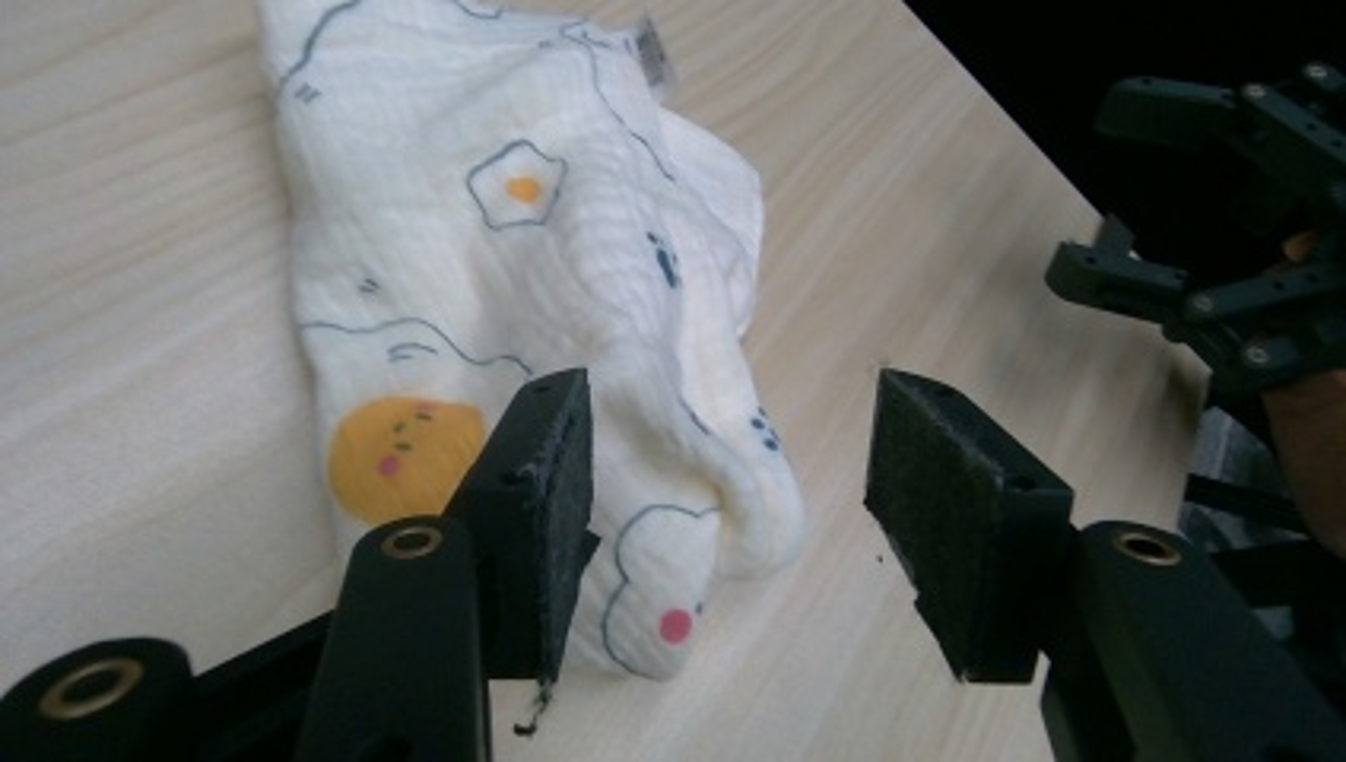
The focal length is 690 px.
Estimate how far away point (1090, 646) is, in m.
0.064
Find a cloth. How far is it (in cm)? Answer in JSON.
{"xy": [525, 246], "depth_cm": 17.2}
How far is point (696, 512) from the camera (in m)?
0.156
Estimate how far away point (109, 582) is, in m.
0.137
